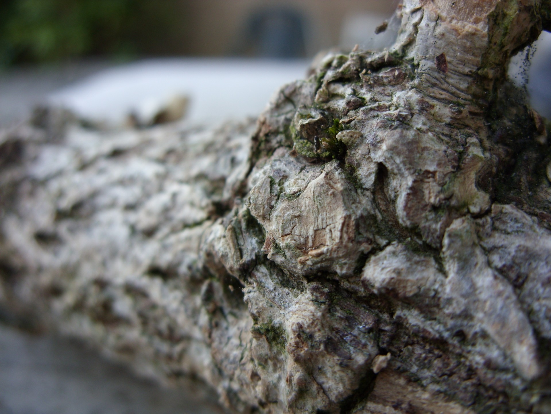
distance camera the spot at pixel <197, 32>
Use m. 4.50 m
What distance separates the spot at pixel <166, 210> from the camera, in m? 1.66 m
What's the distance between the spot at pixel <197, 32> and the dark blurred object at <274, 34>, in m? 0.81 m
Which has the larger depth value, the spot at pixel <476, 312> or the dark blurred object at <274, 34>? the dark blurred object at <274, 34>
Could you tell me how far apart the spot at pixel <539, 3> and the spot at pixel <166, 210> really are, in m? 1.13 m
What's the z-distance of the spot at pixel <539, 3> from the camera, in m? 1.45 m
